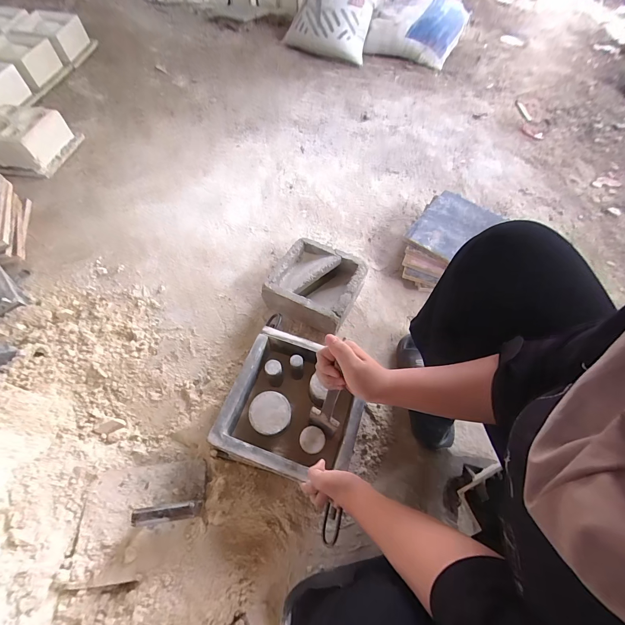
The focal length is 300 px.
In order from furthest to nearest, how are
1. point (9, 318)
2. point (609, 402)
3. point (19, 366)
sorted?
point (9, 318), point (19, 366), point (609, 402)

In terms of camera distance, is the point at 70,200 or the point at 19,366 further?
the point at 70,200

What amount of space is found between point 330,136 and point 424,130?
0.457 m

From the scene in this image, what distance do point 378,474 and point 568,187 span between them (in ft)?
4.278

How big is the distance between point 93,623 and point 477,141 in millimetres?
1781

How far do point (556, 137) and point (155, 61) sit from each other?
1819 mm

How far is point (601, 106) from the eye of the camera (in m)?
1.570

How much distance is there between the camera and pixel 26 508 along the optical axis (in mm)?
497

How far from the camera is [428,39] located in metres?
1.775

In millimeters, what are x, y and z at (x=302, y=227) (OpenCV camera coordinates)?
(-30, -260, 926)

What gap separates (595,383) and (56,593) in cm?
75.1

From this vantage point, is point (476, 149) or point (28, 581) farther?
point (476, 149)

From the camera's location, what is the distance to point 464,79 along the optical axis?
171.5 cm

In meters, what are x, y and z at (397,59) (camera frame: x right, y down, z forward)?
(0.457, -1.354, 1.620)

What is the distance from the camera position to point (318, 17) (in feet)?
4.160

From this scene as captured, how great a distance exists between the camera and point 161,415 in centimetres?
65.1

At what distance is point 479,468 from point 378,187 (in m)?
0.884

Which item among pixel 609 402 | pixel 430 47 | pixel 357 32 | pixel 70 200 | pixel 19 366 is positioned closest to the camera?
pixel 609 402

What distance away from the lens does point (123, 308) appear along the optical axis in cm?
76.3

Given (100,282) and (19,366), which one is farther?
(100,282)

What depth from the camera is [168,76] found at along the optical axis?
1.298m

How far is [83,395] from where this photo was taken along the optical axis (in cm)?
63.8

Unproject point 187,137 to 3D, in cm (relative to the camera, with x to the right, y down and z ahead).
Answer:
(-44.8, -63.1, 108.7)
